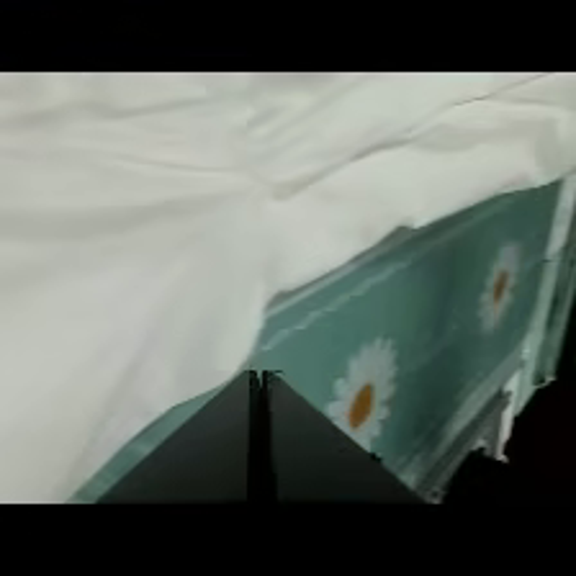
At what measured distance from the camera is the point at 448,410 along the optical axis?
2.038ft

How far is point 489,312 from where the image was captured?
0.651 meters

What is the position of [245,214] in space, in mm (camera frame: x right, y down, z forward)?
(-12, -43, 318)

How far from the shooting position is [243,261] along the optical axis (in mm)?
326

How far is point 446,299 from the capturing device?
55.2cm

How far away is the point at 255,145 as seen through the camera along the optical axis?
0.312m

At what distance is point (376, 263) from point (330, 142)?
111 mm

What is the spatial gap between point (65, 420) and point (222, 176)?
13.3 centimetres

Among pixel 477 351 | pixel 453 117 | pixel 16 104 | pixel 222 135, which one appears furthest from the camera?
pixel 477 351

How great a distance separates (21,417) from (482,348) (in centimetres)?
52.5

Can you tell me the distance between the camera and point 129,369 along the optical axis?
0.937ft

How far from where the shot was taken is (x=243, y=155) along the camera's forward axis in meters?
0.306

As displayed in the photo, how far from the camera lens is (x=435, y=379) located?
57.5 cm

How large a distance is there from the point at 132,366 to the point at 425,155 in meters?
0.273

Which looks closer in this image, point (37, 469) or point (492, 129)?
point (37, 469)

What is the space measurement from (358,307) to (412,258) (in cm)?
7.7

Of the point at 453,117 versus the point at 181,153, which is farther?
the point at 453,117

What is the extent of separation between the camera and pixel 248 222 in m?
0.321

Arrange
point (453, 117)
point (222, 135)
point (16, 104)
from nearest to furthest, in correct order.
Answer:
point (16, 104) < point (222, 135) < point (453, 117)

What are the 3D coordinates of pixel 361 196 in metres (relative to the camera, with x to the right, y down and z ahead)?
(0.059, -0.065, 0.396)

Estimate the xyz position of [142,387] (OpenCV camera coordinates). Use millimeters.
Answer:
(-60, 43, 295)

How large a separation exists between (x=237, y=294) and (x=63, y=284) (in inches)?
4.19

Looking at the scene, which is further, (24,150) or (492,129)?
(492,129)
